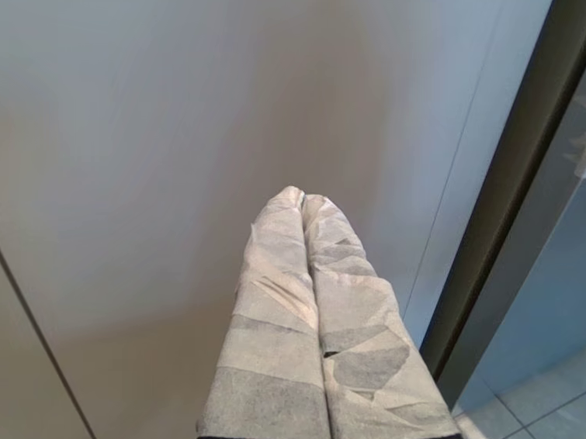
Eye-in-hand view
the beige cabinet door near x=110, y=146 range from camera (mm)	354
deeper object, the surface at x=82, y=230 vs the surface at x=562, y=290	surface at x=562, y=290
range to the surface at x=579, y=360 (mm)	1096
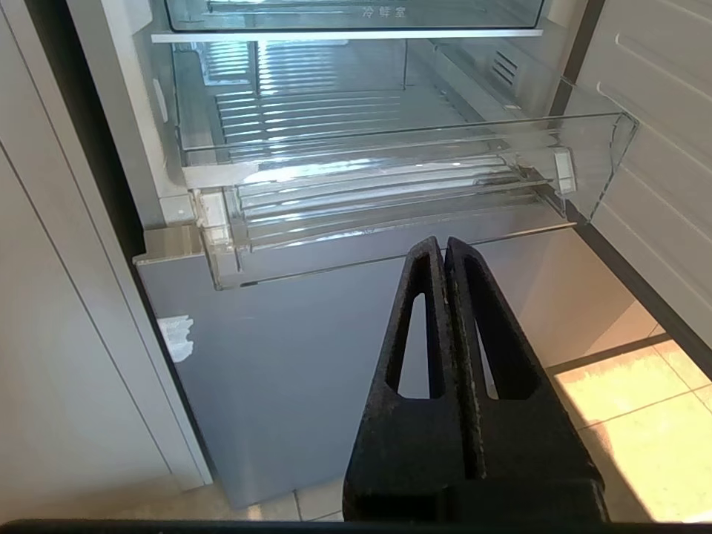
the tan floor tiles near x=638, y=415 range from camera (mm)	1313
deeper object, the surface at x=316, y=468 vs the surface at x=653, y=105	surface at x=316, y=468
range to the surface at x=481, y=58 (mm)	619
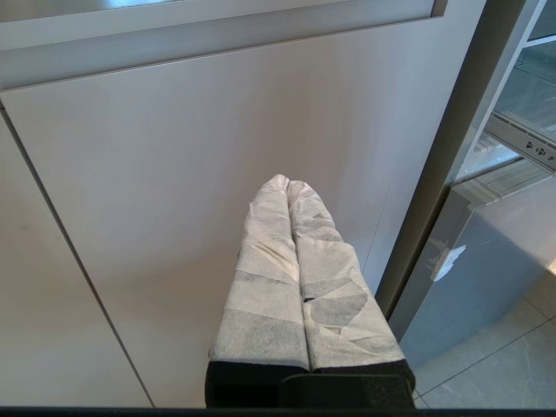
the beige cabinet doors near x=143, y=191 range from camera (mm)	385
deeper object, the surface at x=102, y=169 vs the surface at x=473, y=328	surface at x=473, y=328
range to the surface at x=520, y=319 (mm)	1394
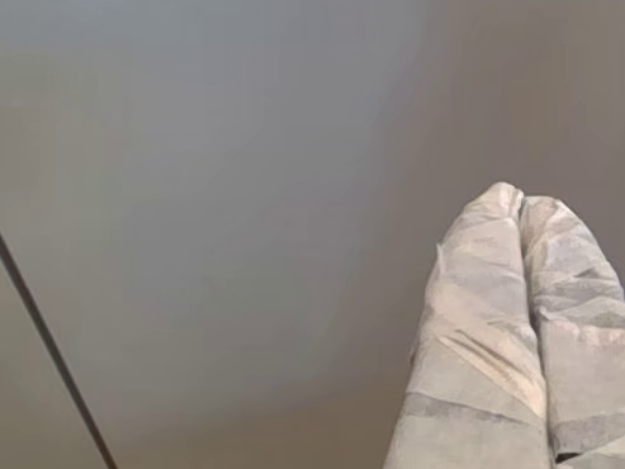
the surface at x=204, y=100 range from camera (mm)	370
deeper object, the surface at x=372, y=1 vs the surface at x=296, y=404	surface at x=296, y=404
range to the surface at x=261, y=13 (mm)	355
